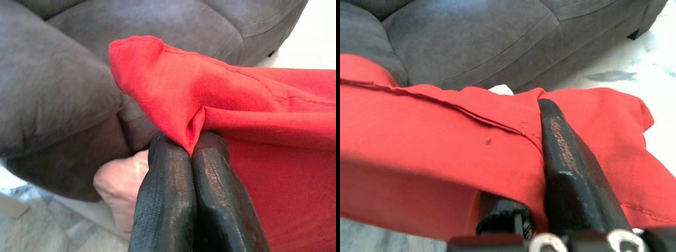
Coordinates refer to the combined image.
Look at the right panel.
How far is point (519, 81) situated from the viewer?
2.268 feet

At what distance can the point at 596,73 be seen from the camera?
104.9 centimetres

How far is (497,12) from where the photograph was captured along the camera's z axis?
2.192 ft

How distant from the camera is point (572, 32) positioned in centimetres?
69.4

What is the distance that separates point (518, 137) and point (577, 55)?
81.6cm

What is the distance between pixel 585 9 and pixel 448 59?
466 millimetres

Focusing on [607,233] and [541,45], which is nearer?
[607,233]

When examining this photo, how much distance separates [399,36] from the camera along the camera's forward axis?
693 millimetres

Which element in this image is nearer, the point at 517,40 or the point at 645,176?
the point at 645,176

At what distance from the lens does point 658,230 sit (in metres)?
0.053

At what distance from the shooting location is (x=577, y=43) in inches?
28.83

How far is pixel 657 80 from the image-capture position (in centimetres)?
94.8

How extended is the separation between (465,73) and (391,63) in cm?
18.2

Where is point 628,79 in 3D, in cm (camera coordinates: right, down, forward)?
(56.6, -20.2, 98.8)

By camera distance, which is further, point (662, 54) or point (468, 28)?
point (662, 54)

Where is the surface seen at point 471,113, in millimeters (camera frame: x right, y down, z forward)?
(-12, -3, 70)
